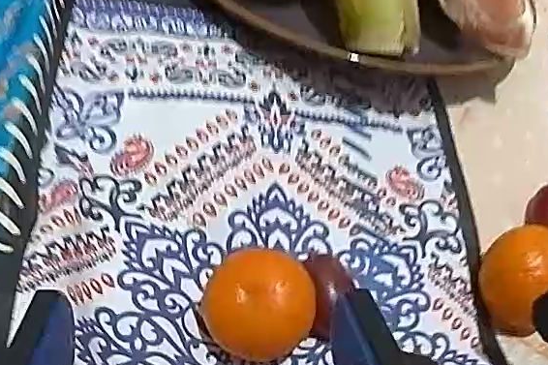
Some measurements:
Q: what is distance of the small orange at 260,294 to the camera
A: 17 centimetres
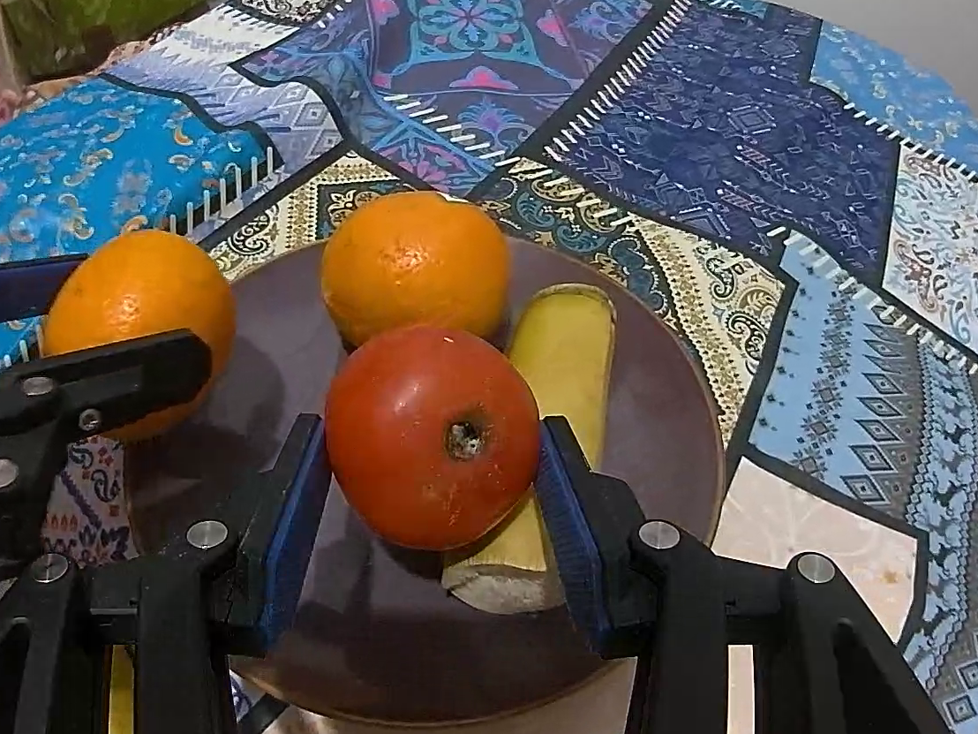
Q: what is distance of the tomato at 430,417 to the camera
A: 10 centimetres
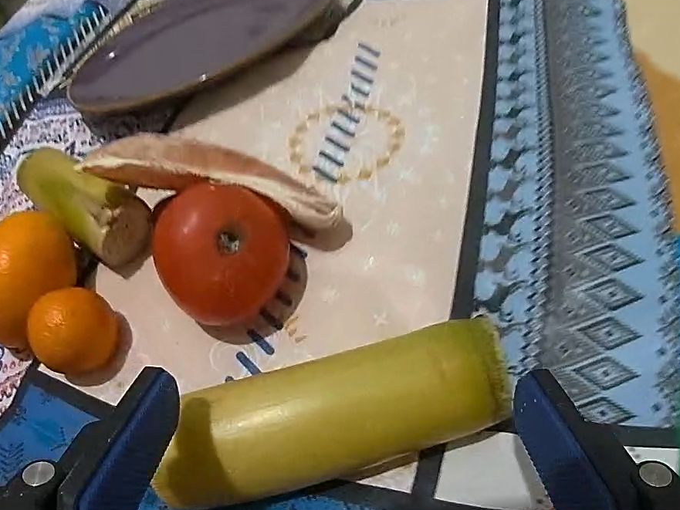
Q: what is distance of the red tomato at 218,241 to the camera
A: 15 centimetres
